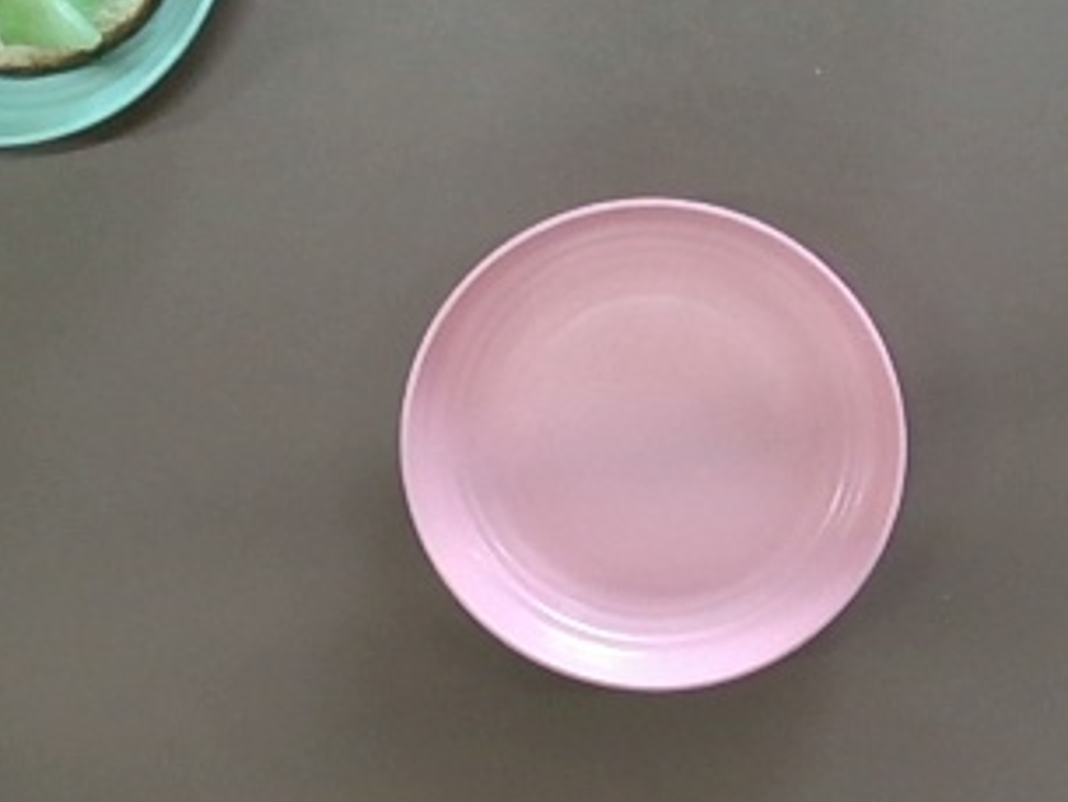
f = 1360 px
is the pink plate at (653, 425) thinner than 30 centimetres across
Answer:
Yes
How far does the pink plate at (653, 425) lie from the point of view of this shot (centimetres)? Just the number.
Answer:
55.1
